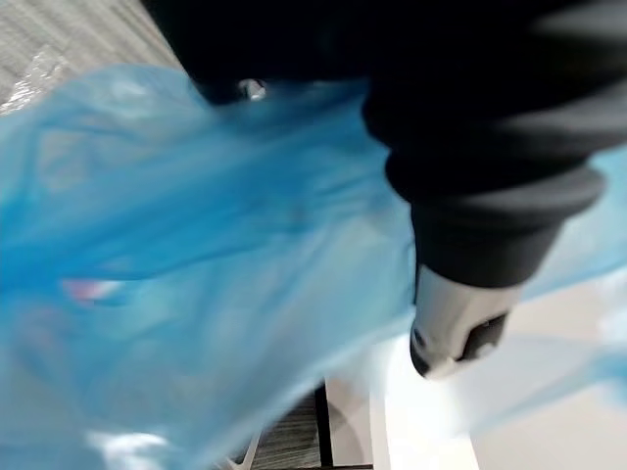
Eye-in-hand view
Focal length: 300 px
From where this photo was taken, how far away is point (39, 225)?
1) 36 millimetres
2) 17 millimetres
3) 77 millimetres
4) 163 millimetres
4
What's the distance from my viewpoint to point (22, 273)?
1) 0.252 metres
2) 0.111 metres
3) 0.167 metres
3
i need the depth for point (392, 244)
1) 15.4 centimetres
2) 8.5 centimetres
1
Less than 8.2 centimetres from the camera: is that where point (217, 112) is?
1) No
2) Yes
1
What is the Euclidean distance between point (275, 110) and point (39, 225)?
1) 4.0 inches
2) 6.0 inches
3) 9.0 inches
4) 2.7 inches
2
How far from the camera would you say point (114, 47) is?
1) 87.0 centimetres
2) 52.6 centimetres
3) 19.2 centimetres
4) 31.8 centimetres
1
